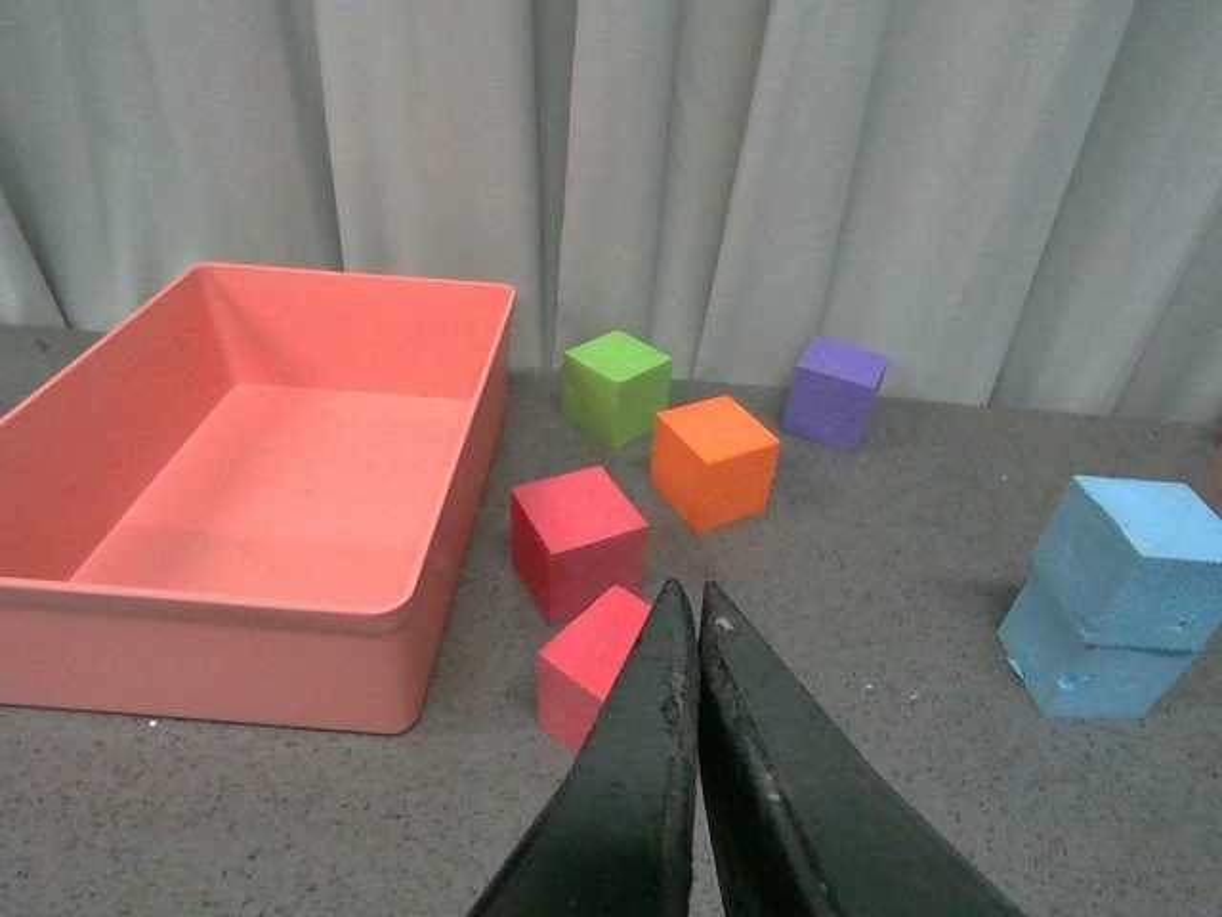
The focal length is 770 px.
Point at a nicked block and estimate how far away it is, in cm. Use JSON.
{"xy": [617, 381], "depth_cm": 55.4}
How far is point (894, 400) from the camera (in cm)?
68.3
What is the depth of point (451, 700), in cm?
39.2
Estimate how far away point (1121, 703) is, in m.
0.397
